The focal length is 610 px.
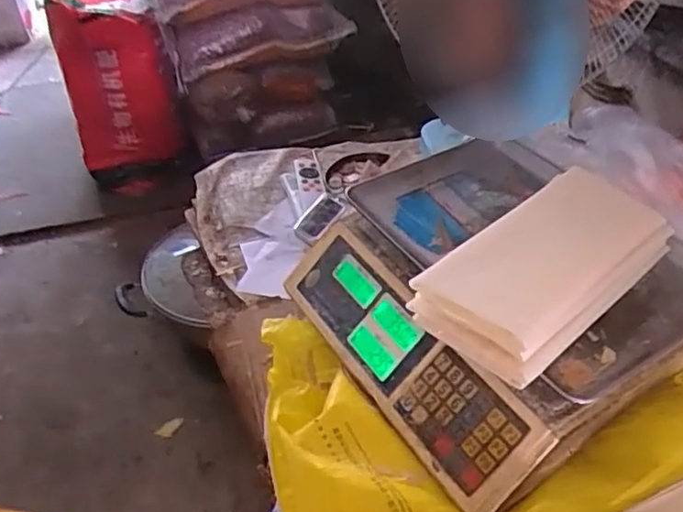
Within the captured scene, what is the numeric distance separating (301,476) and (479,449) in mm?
148

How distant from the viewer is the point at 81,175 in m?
1.98

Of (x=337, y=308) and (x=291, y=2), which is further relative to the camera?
(x=291, y=2)

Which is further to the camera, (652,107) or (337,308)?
(652,107)

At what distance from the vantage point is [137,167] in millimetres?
1689

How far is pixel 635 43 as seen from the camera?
876 mm

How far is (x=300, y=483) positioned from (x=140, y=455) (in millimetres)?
730

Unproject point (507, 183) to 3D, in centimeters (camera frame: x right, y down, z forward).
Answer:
(18.4, -8.0, 67.5)

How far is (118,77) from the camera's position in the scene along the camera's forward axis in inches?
61.49

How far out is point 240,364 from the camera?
2.282 feet

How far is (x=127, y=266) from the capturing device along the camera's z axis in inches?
61.20

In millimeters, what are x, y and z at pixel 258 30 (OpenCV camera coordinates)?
(-211, -581, 1620)

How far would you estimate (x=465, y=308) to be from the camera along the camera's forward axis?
46.9 cm

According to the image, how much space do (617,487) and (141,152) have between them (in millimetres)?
1481

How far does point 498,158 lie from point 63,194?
4.952 ft

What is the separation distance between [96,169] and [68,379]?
656mm

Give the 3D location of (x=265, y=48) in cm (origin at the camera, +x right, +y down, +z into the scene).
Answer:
(-19.9, -54.7, 164.9)

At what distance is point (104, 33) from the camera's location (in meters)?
1.52

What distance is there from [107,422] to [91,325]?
0.28 meters

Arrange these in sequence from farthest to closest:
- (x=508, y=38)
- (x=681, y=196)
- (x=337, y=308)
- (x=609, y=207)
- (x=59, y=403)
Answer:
1. (x=59, y=403)
2. (x=508, y=38)
3. (x=681, y=196)
4. (x=337, y=308)
5. (x=609, y=207)

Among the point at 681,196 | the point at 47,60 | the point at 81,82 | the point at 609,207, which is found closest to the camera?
the point at 609,207

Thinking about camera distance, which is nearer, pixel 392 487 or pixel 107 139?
pixel 392 487

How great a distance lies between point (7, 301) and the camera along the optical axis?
58.87 inches
